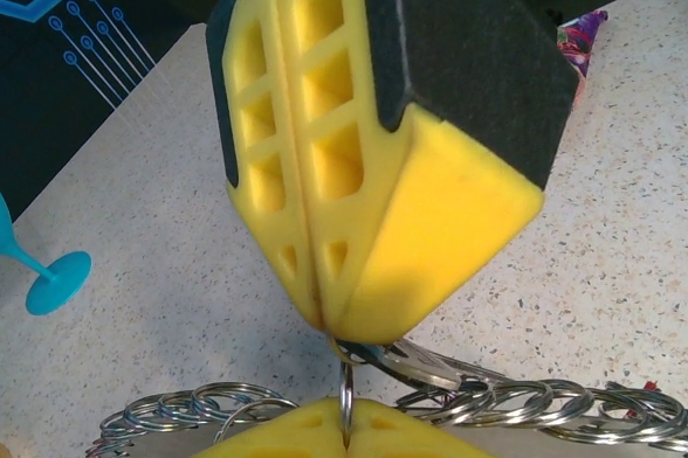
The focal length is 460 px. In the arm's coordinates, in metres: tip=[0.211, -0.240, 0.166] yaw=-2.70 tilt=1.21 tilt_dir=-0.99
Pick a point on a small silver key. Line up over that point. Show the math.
Small silver key: at (427, 367)
Going straight down, the gripper lands: below the image
Error right in the image ≈ 0.018 m
Error up in the image ≈ 0.007 m
Image right, in the arm's axes = (cos(yaw), sin(yaw)) = (cos(-2.70), sin(-2.70)) = (-0.904, -0.427)
Image up, in the arm's axes = (-sin(yaw), cos(yaw)) = (0.427, -0.904)
Move = error right × image right + error up × image up = 0.018 × (-0.904, -0.427) + 0.007 × (0.427, -0.904) = (-0.013, -0.014) m
New position = tip + move = (0.211, -0.240) + (-0.013, -0.014) = (0.198, -0.254) m
Distance to move = √((-0.013)² + (-0.014)²) = 0.019 m
Lined up before moving (within 0.02 m)? 0.019 < 0.02, so yes
